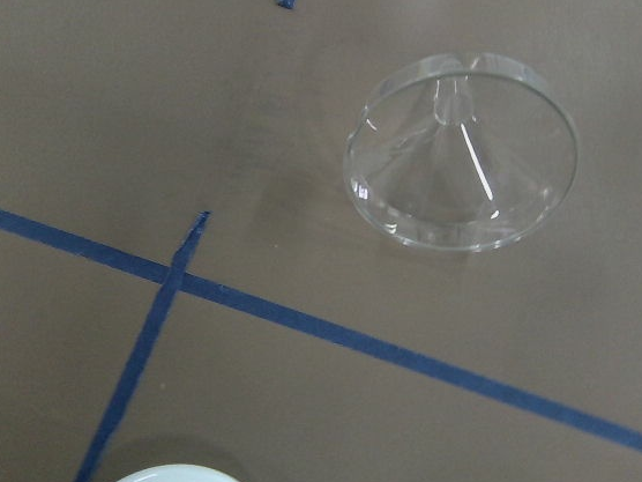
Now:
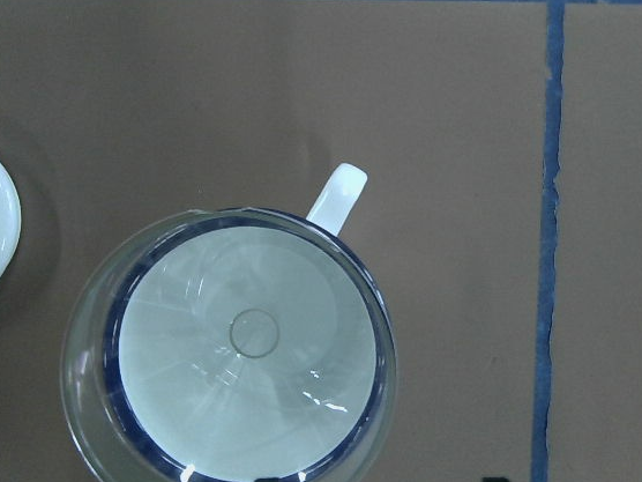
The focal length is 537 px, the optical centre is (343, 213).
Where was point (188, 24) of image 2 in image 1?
[509, 434]
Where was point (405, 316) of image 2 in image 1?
out of view
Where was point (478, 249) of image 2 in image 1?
out of view
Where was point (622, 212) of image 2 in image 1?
out of view
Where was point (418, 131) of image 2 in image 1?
out of view
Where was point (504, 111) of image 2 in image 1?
out of view
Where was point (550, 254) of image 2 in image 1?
out of view
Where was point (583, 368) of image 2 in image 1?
out of view
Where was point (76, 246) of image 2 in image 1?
out of view
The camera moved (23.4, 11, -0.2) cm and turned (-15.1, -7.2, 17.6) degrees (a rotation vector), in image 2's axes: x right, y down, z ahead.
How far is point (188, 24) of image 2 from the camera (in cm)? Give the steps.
Match in image 1: (509, 434)
Lens distortion: small
With the camera's turn undone = (509, 434) rotated by (15.1, 7.2, -17.6) degrees = (612, 222)
Shift in x = 612 - 188 = 424 px
Pixels from centre = 612 - 343 = 269 px
Depth = (focal length · move right - pixels from centre · move ahead) / shift = (537 · 23.4 - 269 · (-0.2)) / 424 = (12565.8 - (-53.8)) / 424 = 12619.6 / 424 = 29.8 cm
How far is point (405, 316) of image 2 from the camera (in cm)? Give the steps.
Match in image 1: out of view, so can't triangulate
Depth by eye ≈ 29.9 cm
